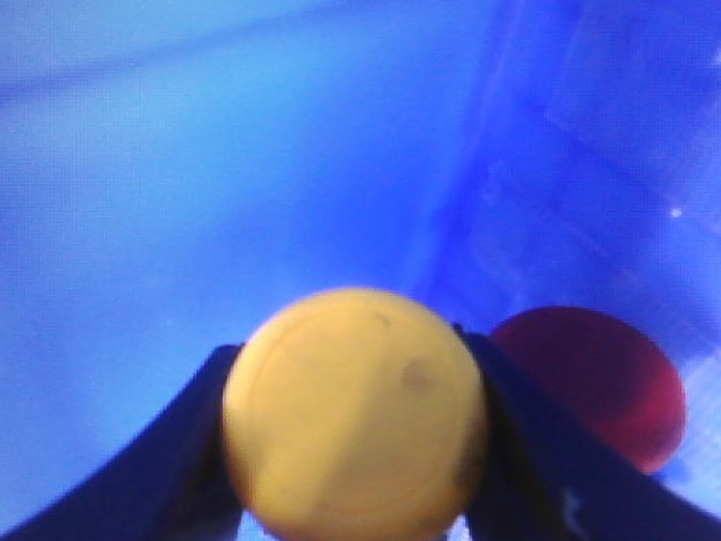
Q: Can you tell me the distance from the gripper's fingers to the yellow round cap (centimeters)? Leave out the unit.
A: 2.9
